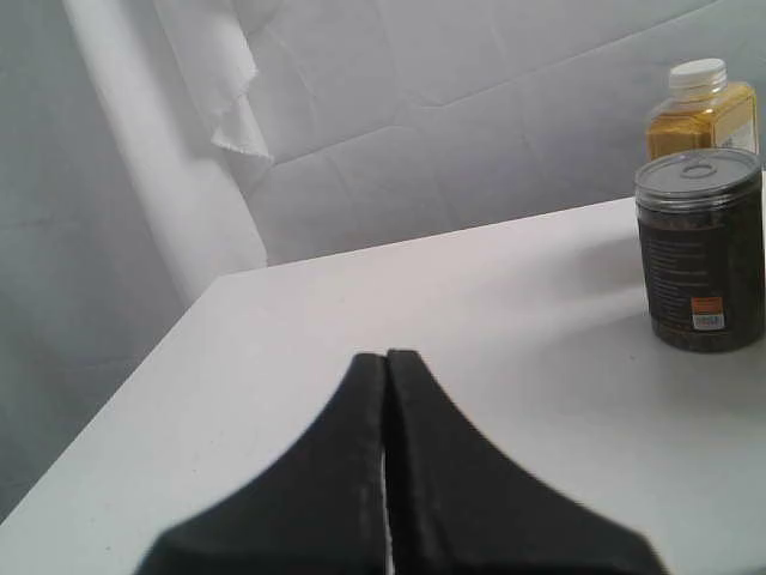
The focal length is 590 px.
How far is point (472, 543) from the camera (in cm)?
5.4
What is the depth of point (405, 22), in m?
0.73
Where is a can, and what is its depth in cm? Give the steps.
Pixel: (700, 253)
Edges: (697, 149), (704, 352)
Span in the image = √((704 - 697)² + (352 - 149)²) = 203 px
Physical span ≈ 13.3 cm
Distance from the camera = focal length × physical span / span in the image = 590 × 13.3 / 203 = 38.7 cm
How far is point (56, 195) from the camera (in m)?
0.82
